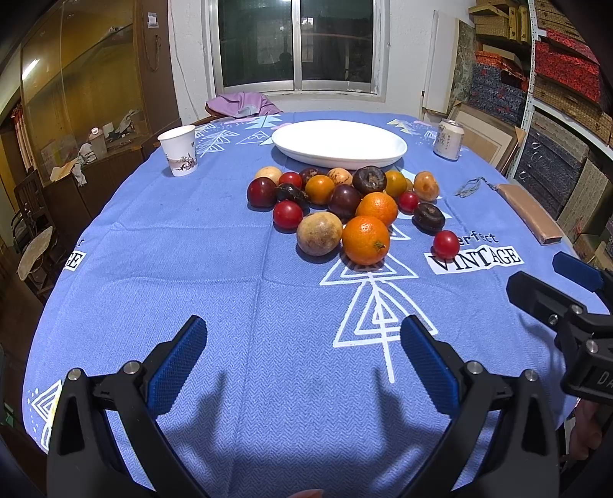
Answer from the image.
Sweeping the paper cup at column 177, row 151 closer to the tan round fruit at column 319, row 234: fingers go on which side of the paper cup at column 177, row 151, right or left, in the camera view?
Left

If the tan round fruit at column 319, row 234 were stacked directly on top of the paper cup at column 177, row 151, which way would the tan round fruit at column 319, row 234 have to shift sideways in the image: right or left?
Left

